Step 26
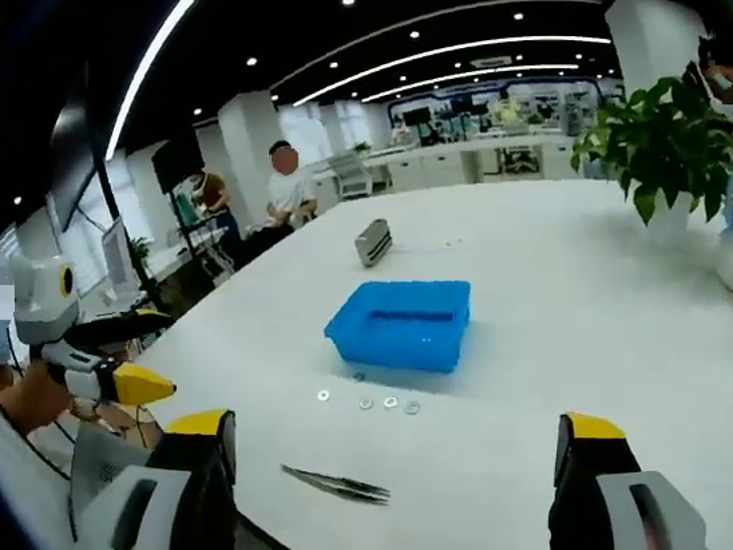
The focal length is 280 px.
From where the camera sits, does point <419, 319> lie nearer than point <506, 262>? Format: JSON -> {"estimate": true}
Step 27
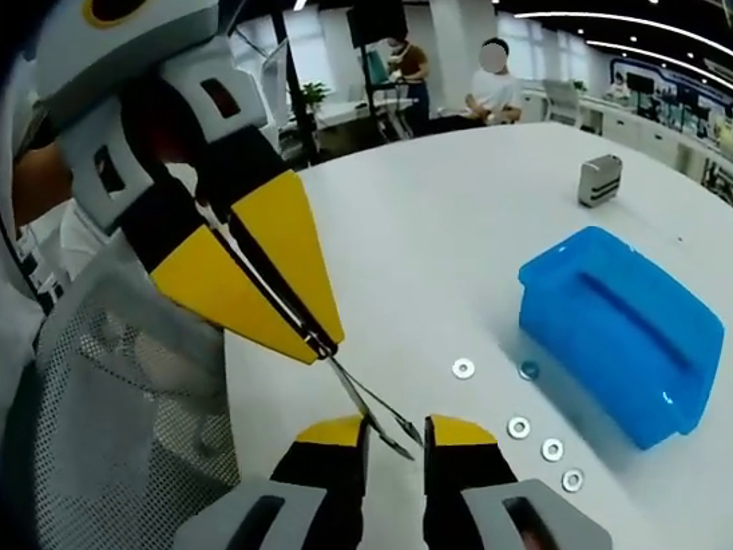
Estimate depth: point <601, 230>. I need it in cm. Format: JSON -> {"estimate_cm": 18.8}
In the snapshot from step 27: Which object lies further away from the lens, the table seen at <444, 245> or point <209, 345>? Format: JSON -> {"estimate": "table seen at <444, 245>"}
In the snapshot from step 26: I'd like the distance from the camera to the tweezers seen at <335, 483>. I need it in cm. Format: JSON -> {"estimate_cm": 21.3}
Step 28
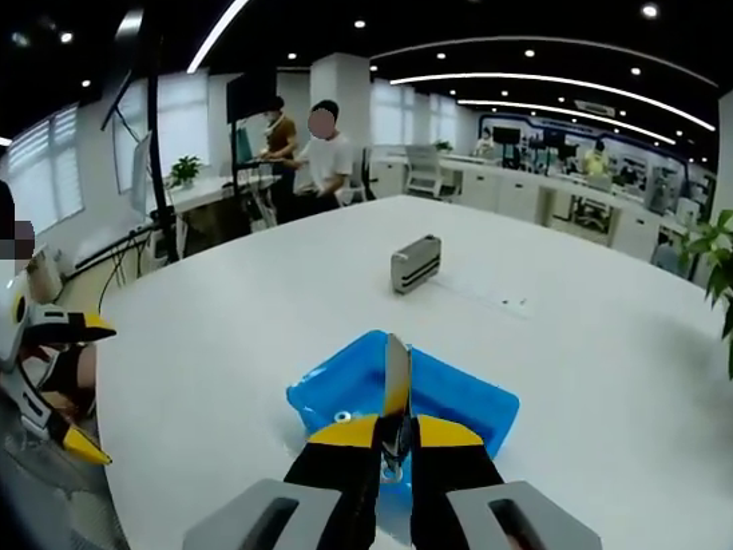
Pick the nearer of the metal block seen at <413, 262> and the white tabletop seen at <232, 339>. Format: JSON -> {"estimate": "white tabletop"}
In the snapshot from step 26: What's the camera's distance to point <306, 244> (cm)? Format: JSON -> {"estimate_cm": 85.1}
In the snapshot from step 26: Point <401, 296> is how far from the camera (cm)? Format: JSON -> {"estimate_cm": 40.9}
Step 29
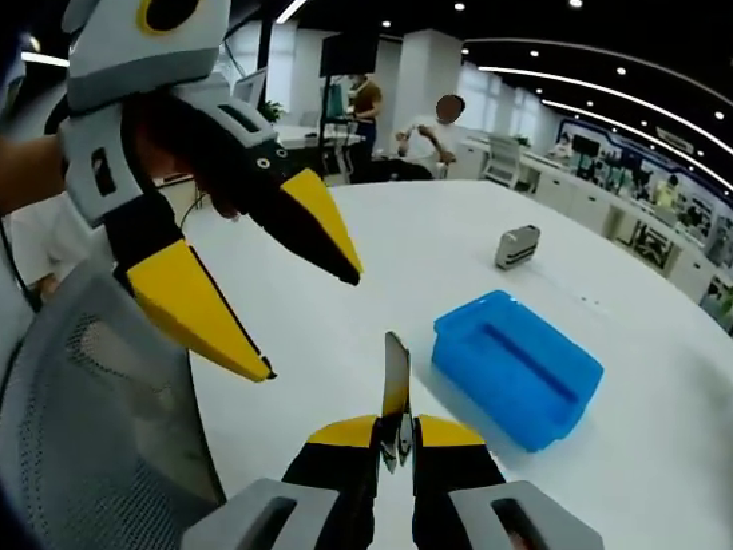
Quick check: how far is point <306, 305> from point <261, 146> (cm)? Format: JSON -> {"estimate_cm": 26.6}
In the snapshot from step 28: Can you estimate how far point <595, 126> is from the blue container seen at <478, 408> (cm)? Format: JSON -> {"estimate_cm": 629.7}
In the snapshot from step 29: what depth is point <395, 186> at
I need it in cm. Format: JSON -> {"estimate_cm": 83.3}
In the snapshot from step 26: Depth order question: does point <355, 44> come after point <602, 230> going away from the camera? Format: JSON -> {"estimate": true}
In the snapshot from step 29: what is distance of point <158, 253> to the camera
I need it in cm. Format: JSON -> {"estimate_cm": 6.5}
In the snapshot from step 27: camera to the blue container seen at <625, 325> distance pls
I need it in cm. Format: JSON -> {"estimate_cm": 16.3}
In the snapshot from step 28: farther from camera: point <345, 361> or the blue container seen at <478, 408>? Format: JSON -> {"estimate": "point <345, 361>"}
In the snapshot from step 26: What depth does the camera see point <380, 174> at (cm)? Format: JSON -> {"estimate_cm": 289.1}
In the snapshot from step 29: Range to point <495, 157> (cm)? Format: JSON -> {"estimate_cm": 254.2}
